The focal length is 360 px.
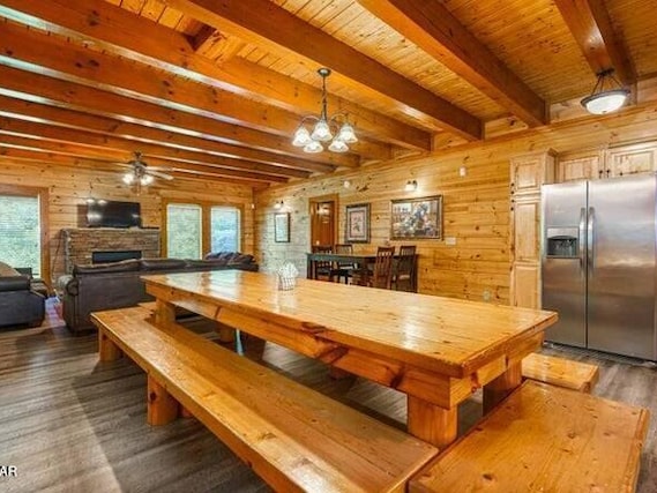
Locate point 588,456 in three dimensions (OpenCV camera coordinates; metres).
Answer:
(0.87, 0.70, 1.21)

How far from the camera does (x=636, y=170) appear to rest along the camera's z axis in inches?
142

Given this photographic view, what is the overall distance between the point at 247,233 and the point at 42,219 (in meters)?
4.31

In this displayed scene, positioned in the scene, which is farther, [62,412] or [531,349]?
[62,412]

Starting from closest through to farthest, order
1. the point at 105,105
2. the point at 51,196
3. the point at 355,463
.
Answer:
the point at 355,463 < the point at 105,105 < the point at 51,196

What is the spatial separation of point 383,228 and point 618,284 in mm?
3531

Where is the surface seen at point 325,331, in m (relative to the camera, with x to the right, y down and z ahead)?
(-0.01, 0.35, 1.47)

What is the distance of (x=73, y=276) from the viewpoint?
4.22 metres

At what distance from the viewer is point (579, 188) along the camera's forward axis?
3589 mm

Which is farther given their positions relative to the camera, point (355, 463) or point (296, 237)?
point (296, 237)

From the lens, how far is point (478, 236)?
16.5 feet

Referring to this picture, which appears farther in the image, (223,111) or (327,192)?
(327,192)

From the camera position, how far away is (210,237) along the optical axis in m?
9.09

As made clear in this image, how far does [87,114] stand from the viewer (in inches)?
177

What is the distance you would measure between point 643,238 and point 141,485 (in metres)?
4.14

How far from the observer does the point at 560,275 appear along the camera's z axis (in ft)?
12.2

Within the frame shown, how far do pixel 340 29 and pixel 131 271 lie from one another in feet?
11.9

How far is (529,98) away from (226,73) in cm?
315

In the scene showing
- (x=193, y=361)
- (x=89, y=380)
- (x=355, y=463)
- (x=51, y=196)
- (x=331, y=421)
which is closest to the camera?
(x=355, y=463)

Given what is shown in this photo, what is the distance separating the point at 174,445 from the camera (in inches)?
78.5

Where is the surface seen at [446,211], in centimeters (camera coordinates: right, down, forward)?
(176, -52, 541)

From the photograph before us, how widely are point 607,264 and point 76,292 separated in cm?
555

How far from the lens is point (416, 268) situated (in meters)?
5.71
